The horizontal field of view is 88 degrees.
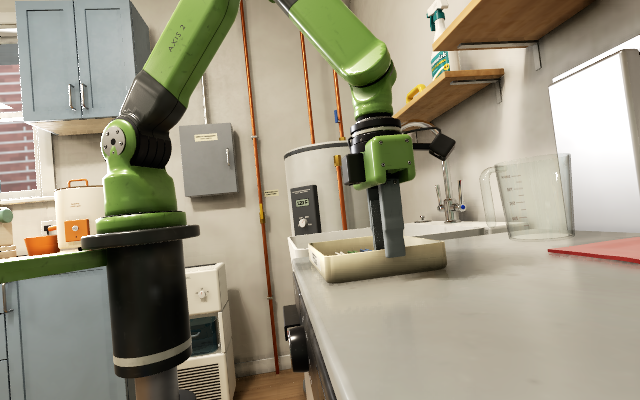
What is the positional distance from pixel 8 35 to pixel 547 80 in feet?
9.29

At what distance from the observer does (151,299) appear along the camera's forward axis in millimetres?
490

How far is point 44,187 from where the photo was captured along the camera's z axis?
1.93 m

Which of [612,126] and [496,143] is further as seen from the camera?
[496,143]

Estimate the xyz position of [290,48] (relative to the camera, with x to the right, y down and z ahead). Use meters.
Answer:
(-0.194, -0.996, 2.179)

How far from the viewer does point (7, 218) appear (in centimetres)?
158.0

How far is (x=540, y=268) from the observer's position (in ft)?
1.22

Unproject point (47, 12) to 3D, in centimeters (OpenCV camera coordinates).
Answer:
(-142.9, -98.3, 173.9)

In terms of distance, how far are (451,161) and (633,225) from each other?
0.65 meters

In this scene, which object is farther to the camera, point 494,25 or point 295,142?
point 295,142

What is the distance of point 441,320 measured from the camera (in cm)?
24.3

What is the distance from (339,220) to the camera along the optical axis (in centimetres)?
159.2

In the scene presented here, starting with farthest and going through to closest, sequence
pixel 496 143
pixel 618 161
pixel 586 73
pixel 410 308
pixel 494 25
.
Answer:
1. pixel 496 143
2. pixel 494 25
3. pixel 586 73
4. pixel 618 161
5. pixel 410 308

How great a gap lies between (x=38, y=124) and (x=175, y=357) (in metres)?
1.88

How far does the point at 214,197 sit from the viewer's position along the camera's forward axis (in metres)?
2.06

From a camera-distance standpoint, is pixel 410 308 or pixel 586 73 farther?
pixel 586 73

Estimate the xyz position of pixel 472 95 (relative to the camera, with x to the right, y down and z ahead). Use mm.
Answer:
(471, -323, 1025)

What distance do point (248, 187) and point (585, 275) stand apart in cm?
191.4

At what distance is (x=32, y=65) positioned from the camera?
5.627 feet

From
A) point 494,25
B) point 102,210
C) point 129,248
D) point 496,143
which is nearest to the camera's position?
point 129,248

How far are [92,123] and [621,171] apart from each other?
7.196 feet

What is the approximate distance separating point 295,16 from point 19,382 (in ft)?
6.06

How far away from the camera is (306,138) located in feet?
7.09
